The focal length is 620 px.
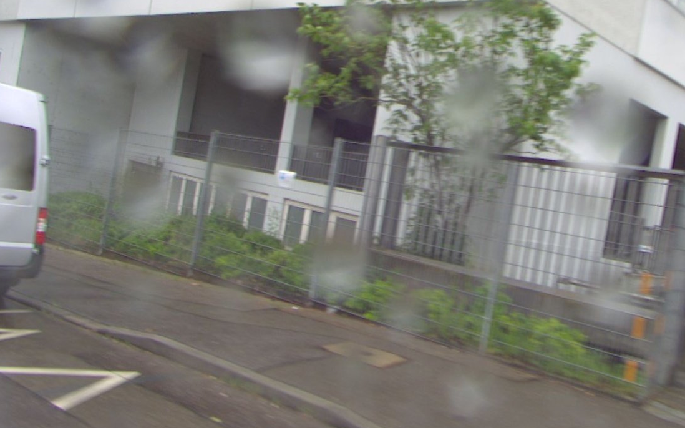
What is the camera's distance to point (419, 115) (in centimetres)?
912

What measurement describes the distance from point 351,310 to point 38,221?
3.57 meters

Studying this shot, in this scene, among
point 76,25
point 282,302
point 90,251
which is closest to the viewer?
point 282,302

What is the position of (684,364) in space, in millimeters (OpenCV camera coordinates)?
(3593, 1524, 6052)

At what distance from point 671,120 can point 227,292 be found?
9.96m

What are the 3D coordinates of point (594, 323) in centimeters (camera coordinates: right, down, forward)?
(287, 121, 671)

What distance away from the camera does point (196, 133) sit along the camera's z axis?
22.6 meters

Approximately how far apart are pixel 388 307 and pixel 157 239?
16.9ft

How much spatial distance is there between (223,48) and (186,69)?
8.29ft

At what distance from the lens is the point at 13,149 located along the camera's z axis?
22.8 ft

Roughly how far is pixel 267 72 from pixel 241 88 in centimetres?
121

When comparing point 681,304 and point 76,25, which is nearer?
point 681,304

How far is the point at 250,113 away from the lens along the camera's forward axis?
77.6 feet

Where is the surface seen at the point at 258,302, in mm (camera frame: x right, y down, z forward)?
(-1081, 1125, 8412)

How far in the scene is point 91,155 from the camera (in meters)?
24.6

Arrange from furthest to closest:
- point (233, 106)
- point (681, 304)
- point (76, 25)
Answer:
point (233, 106) → point (76, 25) → point (681, 304)

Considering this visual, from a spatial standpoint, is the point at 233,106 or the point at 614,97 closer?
the point at 614,97

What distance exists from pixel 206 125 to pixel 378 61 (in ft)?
50.5

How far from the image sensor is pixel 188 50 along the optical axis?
21.5 metres

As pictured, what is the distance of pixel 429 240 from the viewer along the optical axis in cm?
855

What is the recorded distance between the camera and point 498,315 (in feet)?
22.6

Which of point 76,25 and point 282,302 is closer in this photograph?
point 282,302

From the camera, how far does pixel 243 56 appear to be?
2051cm
